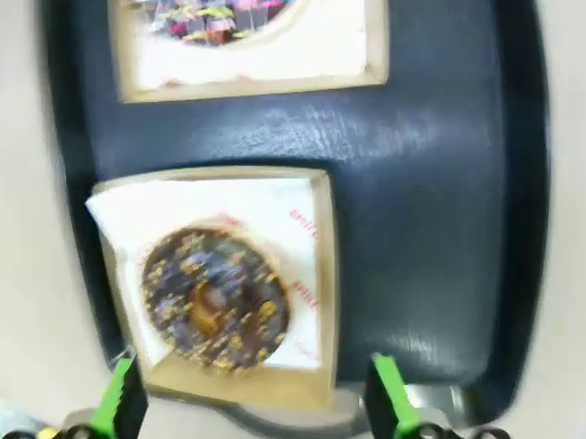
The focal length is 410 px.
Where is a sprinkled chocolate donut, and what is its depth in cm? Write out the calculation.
Position in the image: (214, 296)
Opposite edges: (159, 243), (270, 355)
Apparent span = sqrt((270 - 159)**2 + (355 - 243)**2) = 158 px
True span ~ 9.1 cm
Distance from the camera = focal length * true span / apparent span = 410 * 9.1 / 158 = 23.6 cm
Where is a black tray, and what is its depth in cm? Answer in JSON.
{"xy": [433, 156], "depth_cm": 19.7}
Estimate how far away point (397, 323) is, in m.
0.235
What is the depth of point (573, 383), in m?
0.209
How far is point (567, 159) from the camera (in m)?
0.174
